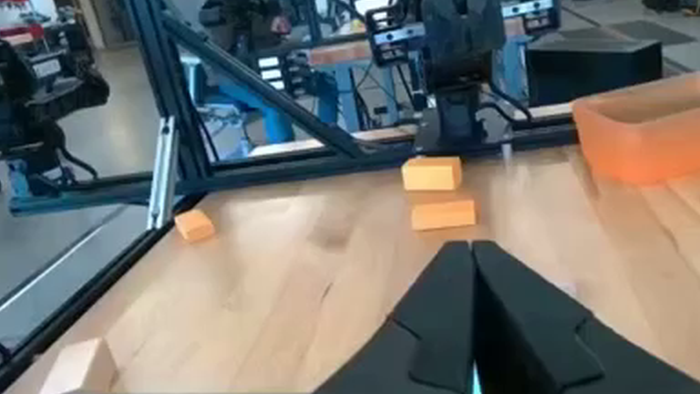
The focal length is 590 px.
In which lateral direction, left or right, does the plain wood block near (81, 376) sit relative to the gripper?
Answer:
left
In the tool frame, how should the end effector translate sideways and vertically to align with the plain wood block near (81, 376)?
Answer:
23.3 cm left and 20.6 cm down
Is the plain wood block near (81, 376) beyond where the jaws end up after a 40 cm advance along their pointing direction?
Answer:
no
